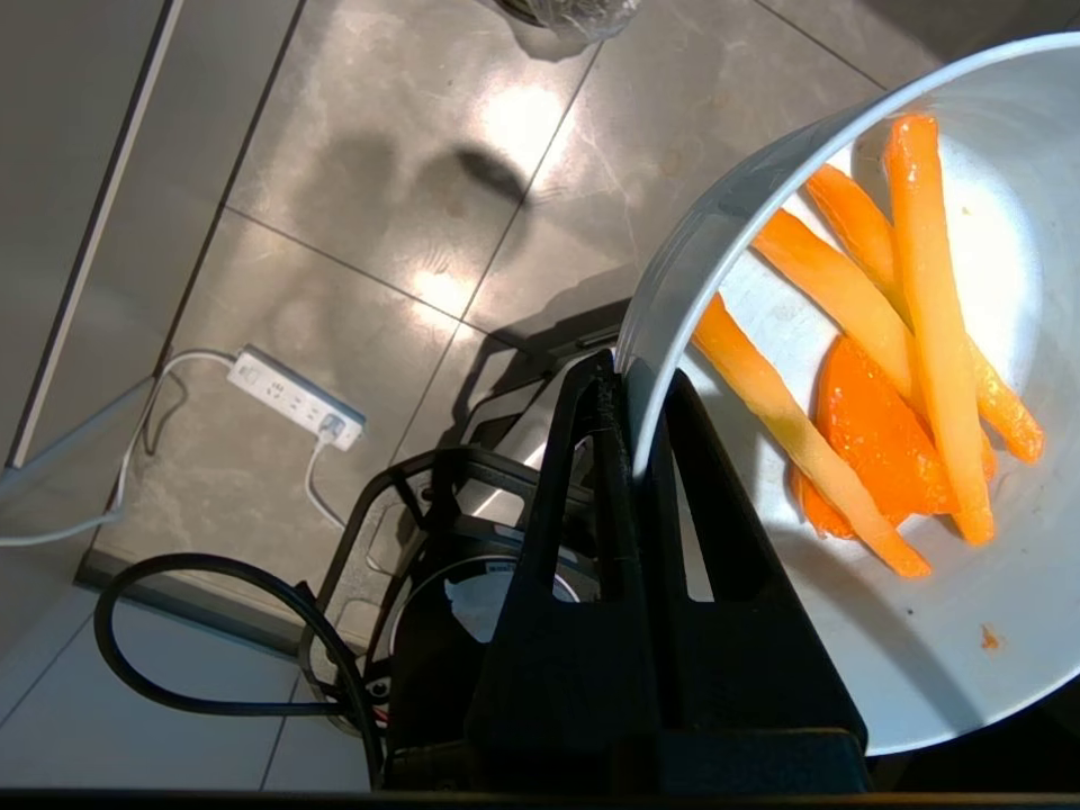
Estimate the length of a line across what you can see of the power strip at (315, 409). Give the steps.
Real size ≈ 21.3 cm
Opposite edges: (236, 360), (359, 437)
Apparent size = sqrt((359 - 236)^2 + (437 - 360)^2) = 145 px
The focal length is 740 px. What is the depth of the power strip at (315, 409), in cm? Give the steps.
Distance from the camera = focal length * real size / apparent size = 740 * 21.3 / 145 = 108.7 cm
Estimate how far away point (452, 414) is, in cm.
118.6
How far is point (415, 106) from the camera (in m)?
1.019
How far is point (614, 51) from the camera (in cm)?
102.2
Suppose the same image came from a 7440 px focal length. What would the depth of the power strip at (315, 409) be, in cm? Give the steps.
Distance from the camera = focal length * real size / apparent size = 7440 * 21.3 / 145 = 1092.9 cm
